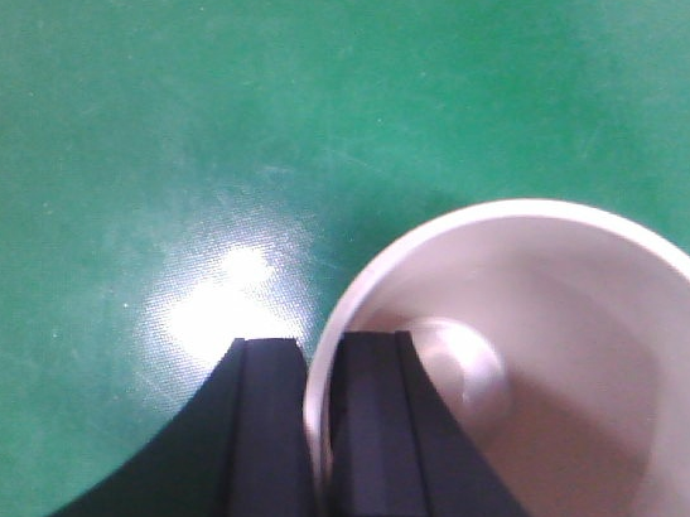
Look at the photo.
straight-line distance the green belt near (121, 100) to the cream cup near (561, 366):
7 inches.
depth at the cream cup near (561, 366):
6 inches.
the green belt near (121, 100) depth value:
9 inches.
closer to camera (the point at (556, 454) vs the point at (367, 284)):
The point at (367, 284).
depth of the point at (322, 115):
9 inches.
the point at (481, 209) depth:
4 inches.
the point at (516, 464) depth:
7 inches.
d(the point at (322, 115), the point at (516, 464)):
5 inches.
